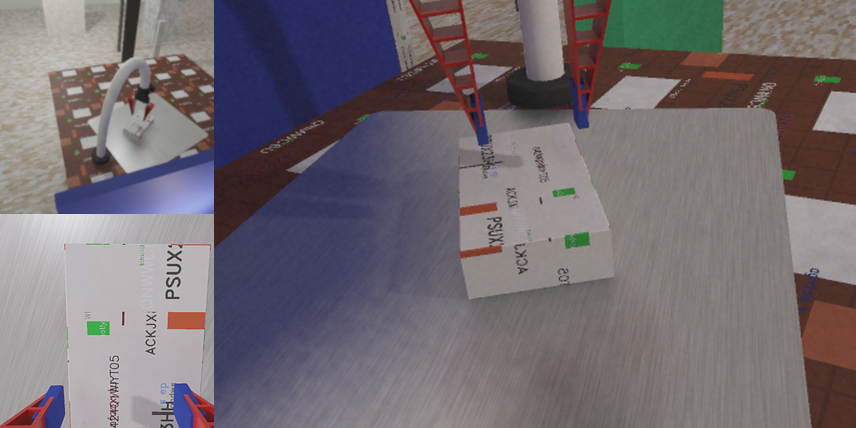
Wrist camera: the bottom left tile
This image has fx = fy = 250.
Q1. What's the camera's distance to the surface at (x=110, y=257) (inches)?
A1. 6.5 in

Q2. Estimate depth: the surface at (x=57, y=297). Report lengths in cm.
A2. 21.1 cm

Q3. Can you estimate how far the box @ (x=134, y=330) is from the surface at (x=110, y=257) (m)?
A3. 0.052 m

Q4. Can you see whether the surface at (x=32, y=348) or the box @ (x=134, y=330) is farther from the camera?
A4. the surface at (x=32, y=348)

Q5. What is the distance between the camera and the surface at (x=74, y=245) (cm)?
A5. 16.6 cm

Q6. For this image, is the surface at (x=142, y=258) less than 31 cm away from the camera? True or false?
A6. true

